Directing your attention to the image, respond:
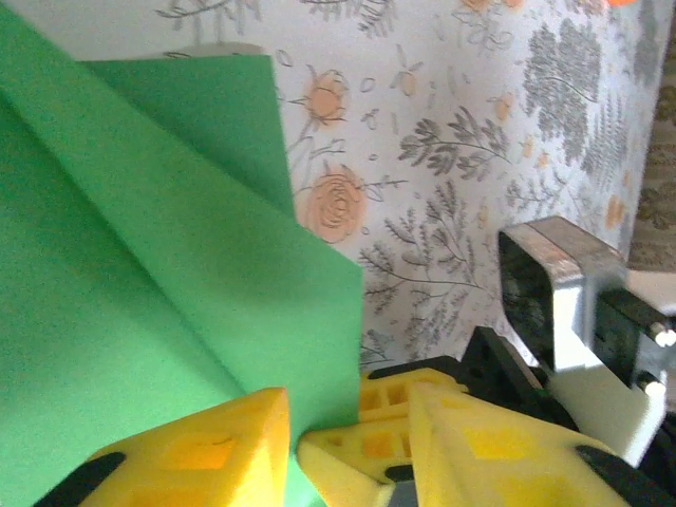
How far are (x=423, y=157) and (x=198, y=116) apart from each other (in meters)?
0.110

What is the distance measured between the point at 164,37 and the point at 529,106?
23.2 centimetres

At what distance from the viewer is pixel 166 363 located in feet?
0.391

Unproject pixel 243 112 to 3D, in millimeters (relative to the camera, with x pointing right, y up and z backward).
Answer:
(-29, 42, -123)

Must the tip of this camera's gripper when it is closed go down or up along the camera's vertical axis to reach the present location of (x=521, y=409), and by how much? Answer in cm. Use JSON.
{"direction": "down", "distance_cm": 2.2}

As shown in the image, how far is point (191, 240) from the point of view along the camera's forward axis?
0.346ft

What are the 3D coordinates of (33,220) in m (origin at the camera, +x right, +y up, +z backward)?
(-0.069, 0.008, -0.091)

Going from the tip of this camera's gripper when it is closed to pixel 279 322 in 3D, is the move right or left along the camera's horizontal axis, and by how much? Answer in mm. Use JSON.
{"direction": "left", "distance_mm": 20}

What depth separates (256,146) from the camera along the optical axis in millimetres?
127

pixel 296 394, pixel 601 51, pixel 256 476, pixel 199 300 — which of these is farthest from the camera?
pixel 601 51

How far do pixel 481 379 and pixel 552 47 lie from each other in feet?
0.768

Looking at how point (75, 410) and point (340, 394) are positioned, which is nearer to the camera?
point (75, 410)

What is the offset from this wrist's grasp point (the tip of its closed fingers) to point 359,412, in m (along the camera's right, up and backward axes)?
(0.005, -0.025, -0.061)

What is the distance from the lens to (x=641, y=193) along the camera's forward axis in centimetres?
59.1

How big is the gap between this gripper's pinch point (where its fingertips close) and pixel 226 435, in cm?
3.2

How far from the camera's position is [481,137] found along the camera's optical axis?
0.225 metres

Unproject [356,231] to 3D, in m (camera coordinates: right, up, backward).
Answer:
(0.006, 0.009, -0.167)

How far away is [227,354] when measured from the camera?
4.96 inches

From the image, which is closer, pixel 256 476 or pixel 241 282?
pixel 256 476

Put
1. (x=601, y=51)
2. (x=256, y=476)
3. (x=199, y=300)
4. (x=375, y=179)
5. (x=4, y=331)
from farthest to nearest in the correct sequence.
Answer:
(x=601, y=51), (x=375, y=179), (x=199, y=300), (x=4, y=331), (x=256, y=476)

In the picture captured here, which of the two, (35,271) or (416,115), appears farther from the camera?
(416,115)

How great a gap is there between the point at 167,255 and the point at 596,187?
0.418m

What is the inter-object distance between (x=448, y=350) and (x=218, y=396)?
0.482ft

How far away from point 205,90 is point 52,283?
63 mm

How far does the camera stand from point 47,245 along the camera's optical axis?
94 millimetres

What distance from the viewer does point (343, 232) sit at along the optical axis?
6.37 inches

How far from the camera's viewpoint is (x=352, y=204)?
6.40 inches
